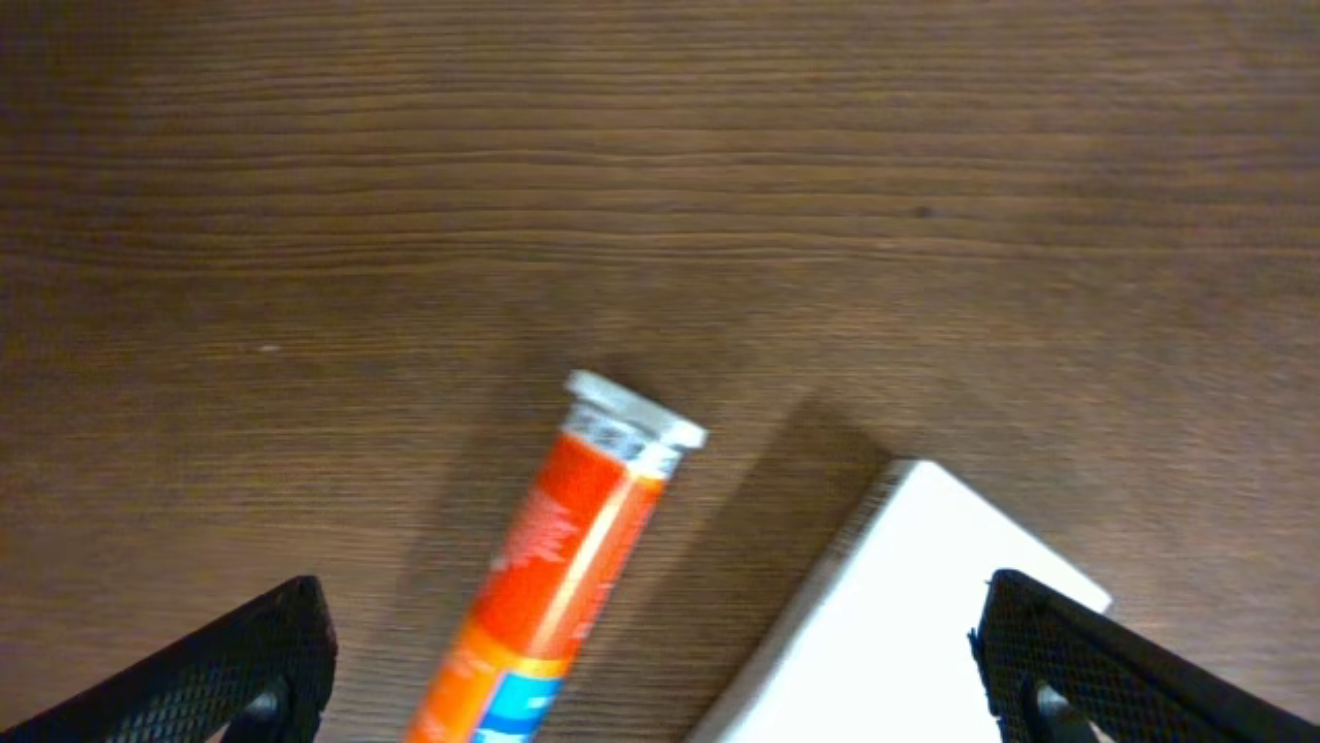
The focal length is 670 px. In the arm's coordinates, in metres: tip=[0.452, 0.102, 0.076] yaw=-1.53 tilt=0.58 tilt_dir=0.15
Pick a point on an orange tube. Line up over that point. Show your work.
Orange tube: at (625, 440)
Spot straight below the gripper: (681, 534)
Offset right in the picture ~ -0.012 m
Offset up in the picture ~ 0.025 m
Picture right, in the arm's axes = (cos(yaw), sin(yaw)) = (cos(-1.53), sin(-1.53)) = (0.041, -0.999)
Picture up, in the arm's axes = (-sin(yaw), cos(yaw)) = (0.999, 0.041)
Move = offset right * picture right + offset up * picture up = -0.012 * (0.041, -0.999) + 0.025 * (0.999, 0.041) = (0.024, 0.013) m
Target = tip + move = (0.452, 0.102) + (0.024, 0.013) = (0.476, 0.115) m
Length of the move = sqrt(0.024**2 + 0.013**2) = 0.027 m
Lined up already (within 0.02 m)? 0.027 >= 0.02, so no
